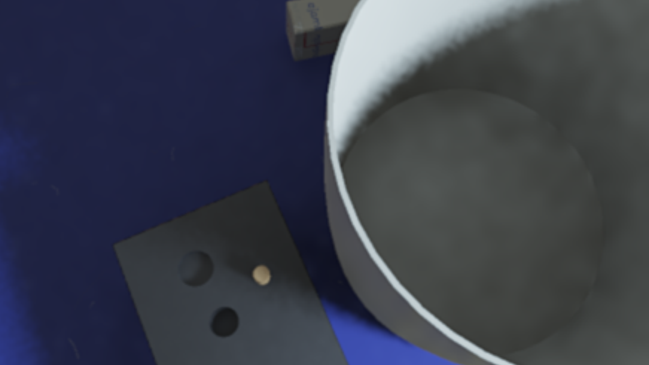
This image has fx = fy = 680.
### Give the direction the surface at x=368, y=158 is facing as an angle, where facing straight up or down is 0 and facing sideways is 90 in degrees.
0°

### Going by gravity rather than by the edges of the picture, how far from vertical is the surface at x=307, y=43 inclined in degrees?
0°

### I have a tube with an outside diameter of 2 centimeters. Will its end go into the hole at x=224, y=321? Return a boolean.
False

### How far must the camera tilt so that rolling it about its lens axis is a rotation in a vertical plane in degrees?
74°

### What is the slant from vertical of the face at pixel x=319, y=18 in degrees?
89°

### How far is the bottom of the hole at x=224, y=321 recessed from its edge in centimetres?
1 centimeter

